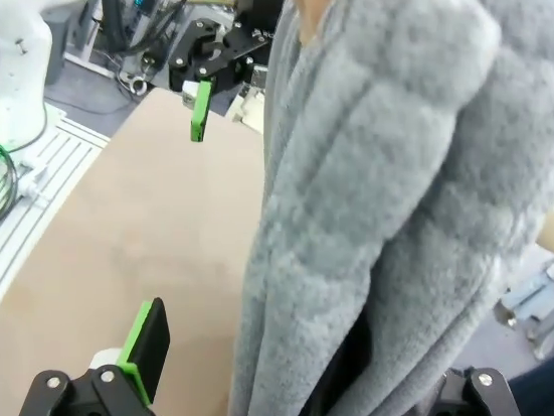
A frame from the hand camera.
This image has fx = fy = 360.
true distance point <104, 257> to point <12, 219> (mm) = 264
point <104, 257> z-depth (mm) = 434
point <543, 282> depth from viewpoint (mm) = 2592
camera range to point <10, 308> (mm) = 318
